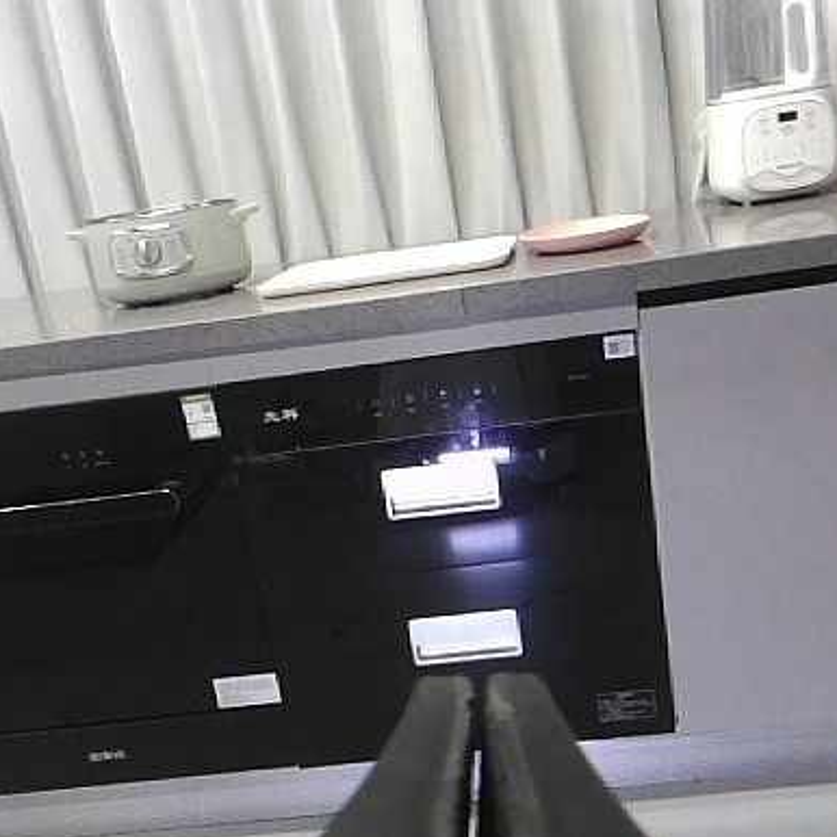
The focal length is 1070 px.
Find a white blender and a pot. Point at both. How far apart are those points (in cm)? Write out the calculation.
White blender: at (768, 129), depth ≈ 171.6 cm
Pot: at (174, 250), depth ≈ 161.6 cm
Difference in the image plane ≈ 94.1 cm
Depth difference = 171.6 - 161.6 = 10.0 cm
Distance = √(difference in the image plane² + depth difference²) = √(94.1² + 10.0²) = 94.6 cm
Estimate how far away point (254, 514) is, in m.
1.55
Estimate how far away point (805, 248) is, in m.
1.37
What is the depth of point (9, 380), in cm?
150.1
